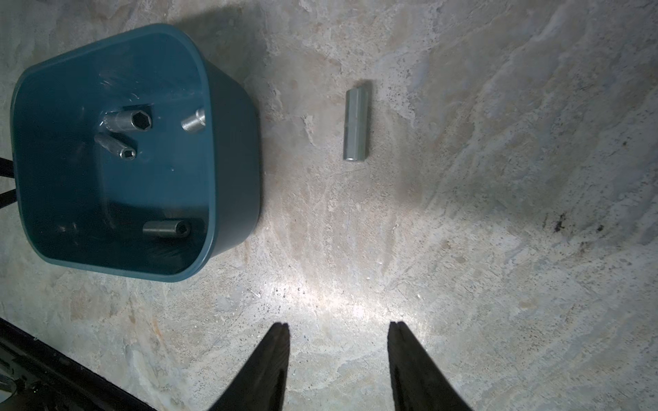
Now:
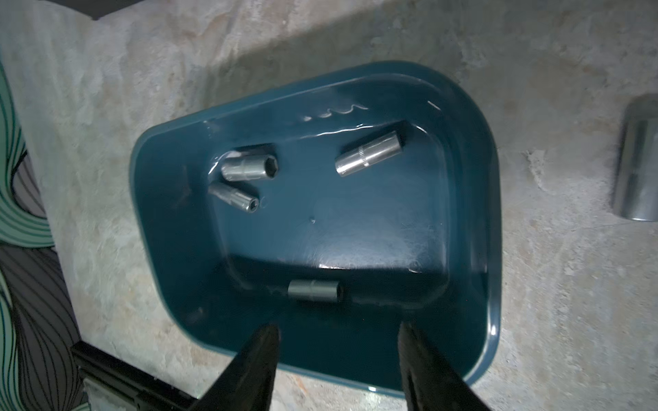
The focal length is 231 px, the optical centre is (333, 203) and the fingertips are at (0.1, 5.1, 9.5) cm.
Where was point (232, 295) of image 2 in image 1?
[104, 233]
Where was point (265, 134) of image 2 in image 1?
[139, 94]
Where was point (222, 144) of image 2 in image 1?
[110, 101]
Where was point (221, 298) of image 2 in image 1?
[93, 235]
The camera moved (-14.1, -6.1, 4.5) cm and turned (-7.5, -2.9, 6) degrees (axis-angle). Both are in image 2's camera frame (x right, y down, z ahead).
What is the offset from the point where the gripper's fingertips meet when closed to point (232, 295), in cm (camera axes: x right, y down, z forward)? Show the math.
Match in image 1: (104, 233)
Lens distortion: small
With the camera's turn undone = (104, 233) rotated by (7.5, 2.9, -6) degrees = (132, 224)
Parallax in x = 132 − 232 = -100 px
Pixels from centre = 132 − 333 = -201 px
Depth = (focal length × move right − pixels from centre × move ahead) ÷ parallax = (231 × (-14.1) − (-201) × 4.5) ÷ (-100) = (-3257.1 − (-904.5)) ÷ (-100) = -2352.6 ÷ (-100) = 23.5 cm
Right of the camera ≈ -10.3 cm
Down from the camera ≈ 8.9 cm
Offset = (right, down, depth) − fingertips = (-10.3, 8.9, 23.5) − (0.1, 5.1, 9.5) = (-10.4, 3.8, 14.0) cm
Would closing now pinch that exact spot? no
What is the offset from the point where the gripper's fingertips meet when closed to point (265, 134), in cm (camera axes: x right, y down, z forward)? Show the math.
Match in image 1: (139, 94)
Lens distortion: small
With the camera's turn undone = (139, 94) rotated by (7.5, 2.9, -6) degrees = (134, 82)
Parallax in x = 134 − 265 = -131 px
Pixels from centre = 134 − 333 = -199 px
Depth = (focal length × move right − pixels from centre × move ahead) ÷ parallax = (231 × (-14.1) − (-199) × 4.5) ÷ (-131) = (-3257.1 − (-895.5)) ÷ (-131) = -2361.6 ÷ (-131) = 18.0 cm
Right of the camera ≈ -5.3 cm
Down from the camera ≈ -5.0 cm
Offset = (right, down, depth) − fingertips = (-5.3, -5.0, 18.0) − (0.1, 5.1, 9.5) = (-5.4, -10.1, 8.5) cm
Would closing now pinch that exact spot? no
